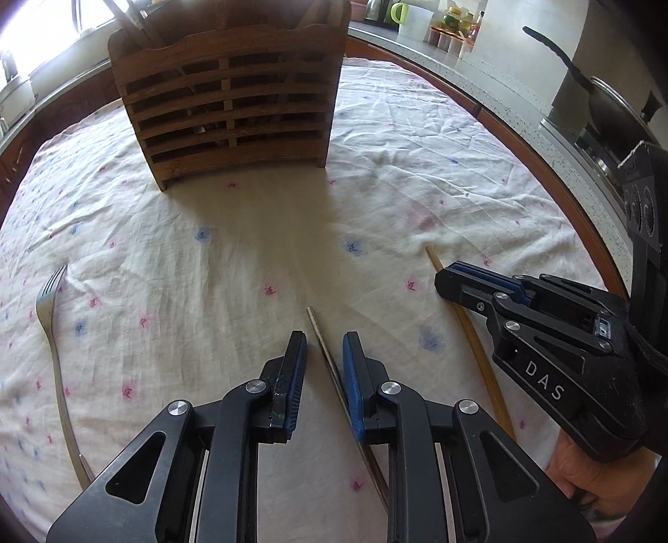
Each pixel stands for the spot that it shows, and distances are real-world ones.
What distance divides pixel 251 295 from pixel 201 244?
48 millimetres

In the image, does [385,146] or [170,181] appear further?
[385,146]

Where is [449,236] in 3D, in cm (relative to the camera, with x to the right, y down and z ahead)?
(9.4, -2.8, 17.2)

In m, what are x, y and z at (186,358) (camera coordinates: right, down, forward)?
(-0.069, 0.043, 0.114)

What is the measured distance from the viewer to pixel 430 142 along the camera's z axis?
240 mm

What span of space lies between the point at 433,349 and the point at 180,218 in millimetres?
181

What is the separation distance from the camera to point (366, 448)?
10.2 cm

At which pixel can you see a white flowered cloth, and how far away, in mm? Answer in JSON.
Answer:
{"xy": [418, 176], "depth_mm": 203}

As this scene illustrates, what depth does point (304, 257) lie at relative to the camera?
0.150 m

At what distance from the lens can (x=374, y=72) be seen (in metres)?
0.357

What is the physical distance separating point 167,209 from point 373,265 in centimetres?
14.9

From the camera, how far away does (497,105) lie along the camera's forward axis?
28.7cm

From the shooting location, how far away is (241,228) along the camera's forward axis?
15.7 centimetres

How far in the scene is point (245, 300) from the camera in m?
0.134

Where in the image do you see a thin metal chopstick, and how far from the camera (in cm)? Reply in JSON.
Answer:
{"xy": [322, 334], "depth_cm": 12.8}

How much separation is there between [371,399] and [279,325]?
68 millimetres

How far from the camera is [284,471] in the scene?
0.093 m

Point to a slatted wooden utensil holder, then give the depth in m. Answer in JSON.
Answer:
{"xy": [228, 105], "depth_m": 0.131}

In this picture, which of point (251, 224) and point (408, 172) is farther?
point (408, 172)

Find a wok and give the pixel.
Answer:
(618,109)

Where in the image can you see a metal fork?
(46, 310)

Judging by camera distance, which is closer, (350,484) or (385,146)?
(350,484)
